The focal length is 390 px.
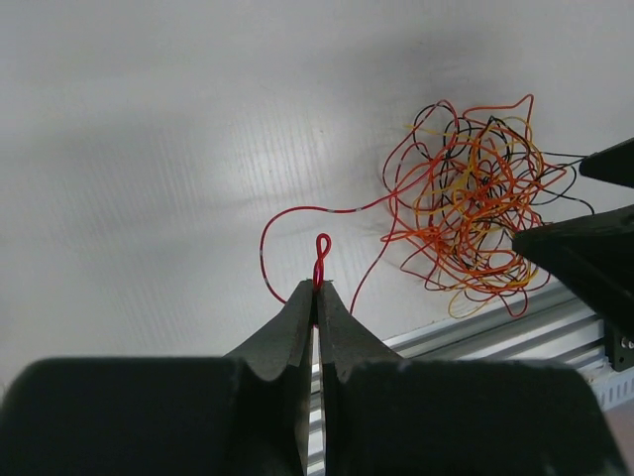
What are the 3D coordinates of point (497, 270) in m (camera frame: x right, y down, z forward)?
(0.168, 0.020, 0.330)

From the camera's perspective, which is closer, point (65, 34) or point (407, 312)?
point (65, 34)

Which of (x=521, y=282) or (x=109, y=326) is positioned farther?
(x=521, y=282)

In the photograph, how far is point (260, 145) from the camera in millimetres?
267

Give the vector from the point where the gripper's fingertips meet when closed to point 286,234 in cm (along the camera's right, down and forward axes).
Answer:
(-1.1, -2.6, 13.4)

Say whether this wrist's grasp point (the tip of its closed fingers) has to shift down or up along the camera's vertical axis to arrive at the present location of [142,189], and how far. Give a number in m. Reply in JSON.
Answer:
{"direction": "up", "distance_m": 0.055}

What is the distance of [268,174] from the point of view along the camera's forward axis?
0.271 m

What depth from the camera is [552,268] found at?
0.652 feet

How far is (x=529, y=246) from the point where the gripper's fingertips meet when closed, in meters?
0.138

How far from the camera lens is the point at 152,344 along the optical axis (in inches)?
10.87

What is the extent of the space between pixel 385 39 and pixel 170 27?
146 millimetres

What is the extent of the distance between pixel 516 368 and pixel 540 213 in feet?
1.178

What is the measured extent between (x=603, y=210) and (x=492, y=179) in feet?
0.451

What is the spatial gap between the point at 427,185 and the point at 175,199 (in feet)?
0.615

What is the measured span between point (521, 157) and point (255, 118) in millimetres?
221

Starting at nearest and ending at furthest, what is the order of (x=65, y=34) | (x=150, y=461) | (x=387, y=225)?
(x=150, y=461)
(x=65, y=34)
(x=387, y=225)

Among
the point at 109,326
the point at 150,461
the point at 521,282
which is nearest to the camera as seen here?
the point at 150,461

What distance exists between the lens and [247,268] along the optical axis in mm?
281

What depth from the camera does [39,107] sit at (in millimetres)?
231

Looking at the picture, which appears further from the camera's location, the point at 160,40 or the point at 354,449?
the point at 160,40

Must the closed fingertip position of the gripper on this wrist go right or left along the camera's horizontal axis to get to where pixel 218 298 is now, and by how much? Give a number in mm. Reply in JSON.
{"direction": "left", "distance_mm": 60}

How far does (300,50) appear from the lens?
0.859 ft

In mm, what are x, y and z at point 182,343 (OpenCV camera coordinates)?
(-88, 70, 281)

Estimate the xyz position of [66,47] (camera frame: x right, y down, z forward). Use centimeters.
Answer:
(-13.9, -11.8, 22.9)

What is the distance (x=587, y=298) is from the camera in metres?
0.188

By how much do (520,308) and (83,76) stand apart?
387 mm

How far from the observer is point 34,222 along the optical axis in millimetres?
242
